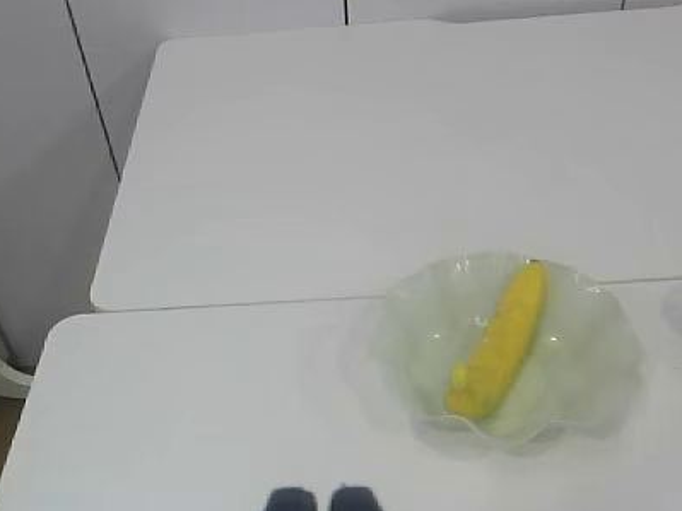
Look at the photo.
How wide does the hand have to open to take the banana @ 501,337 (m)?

0.039 metres

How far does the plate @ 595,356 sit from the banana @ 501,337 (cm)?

8.7 centimetres

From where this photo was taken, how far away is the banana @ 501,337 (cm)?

70.5 centimetres

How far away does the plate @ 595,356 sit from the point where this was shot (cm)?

72.1 centimetres

